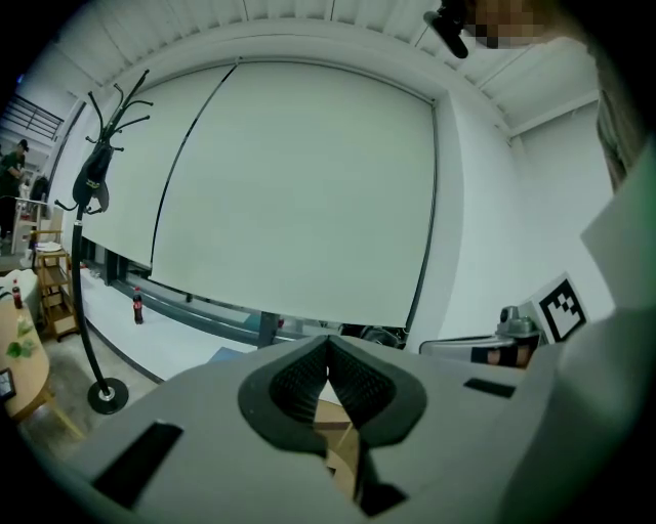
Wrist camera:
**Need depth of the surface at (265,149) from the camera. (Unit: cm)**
approximately 72.4 cm

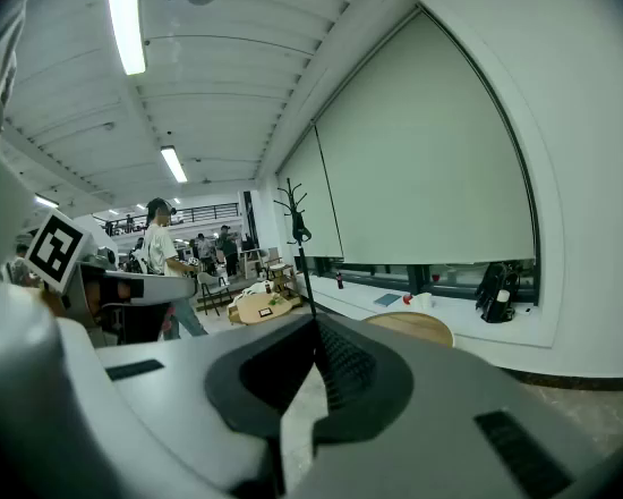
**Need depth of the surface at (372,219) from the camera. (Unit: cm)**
approximately 152.7 cm

